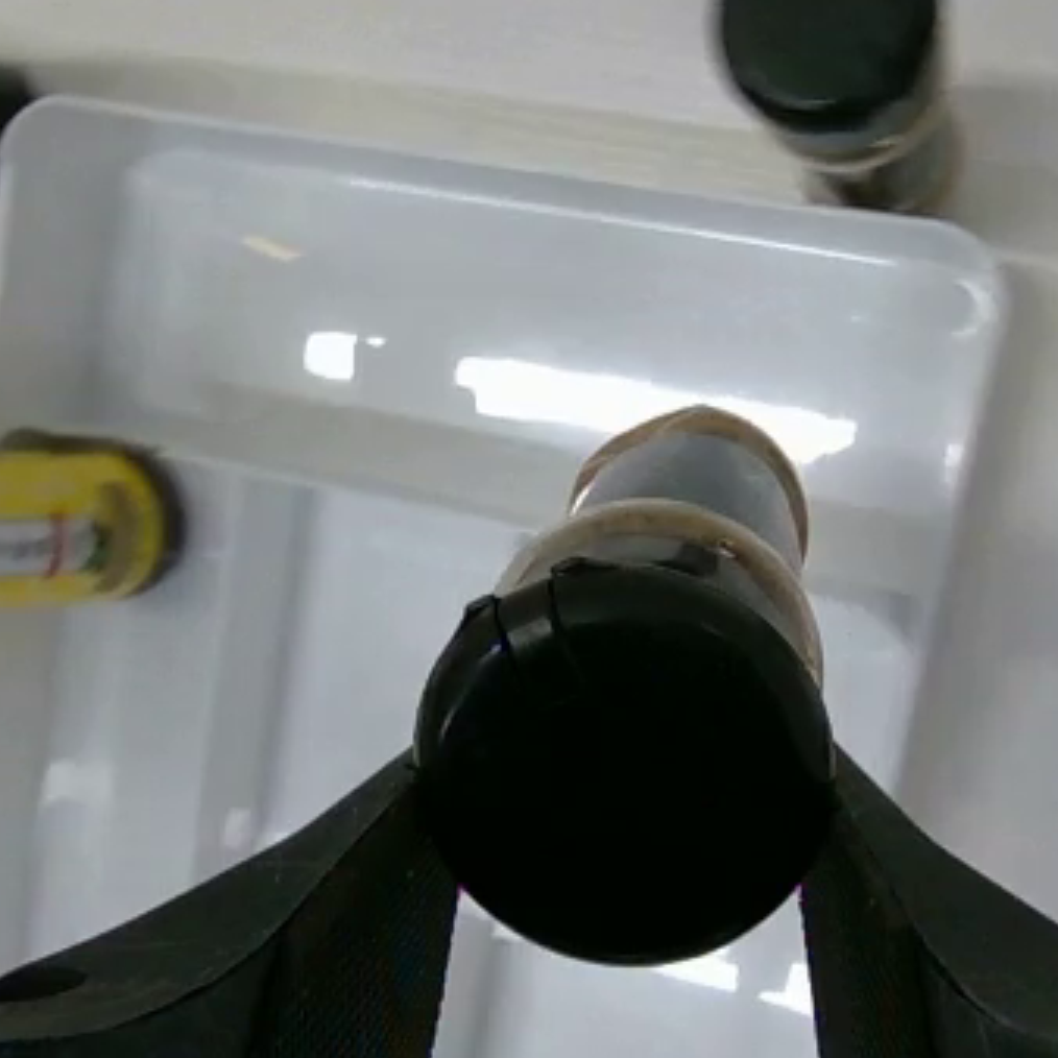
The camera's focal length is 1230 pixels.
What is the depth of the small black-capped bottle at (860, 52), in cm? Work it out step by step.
Actual size ≈ 3.7 cm
Endpoints: (724, 68), (939, 44)
Size in pixels = √((939 − 724)² + (68 − 44)²) = 216 px
Depth = focal length × actual size ÷ size in pixels = 1230 × 3.7 ÷ 216 = 21.1 cm
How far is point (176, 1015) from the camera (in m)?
0.066
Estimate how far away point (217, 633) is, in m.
0.369
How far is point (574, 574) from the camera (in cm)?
12.0
